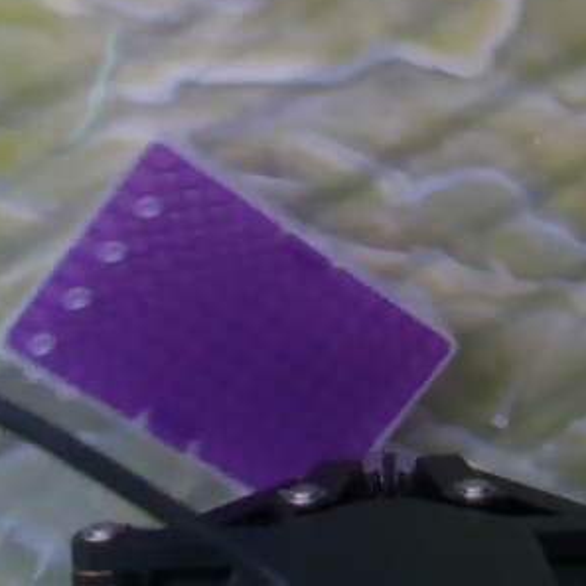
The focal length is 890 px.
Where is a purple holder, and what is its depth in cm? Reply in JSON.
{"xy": [196, 320], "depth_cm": 28.3}
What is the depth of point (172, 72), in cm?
30.6
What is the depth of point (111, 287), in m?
0.28
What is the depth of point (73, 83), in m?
0.30
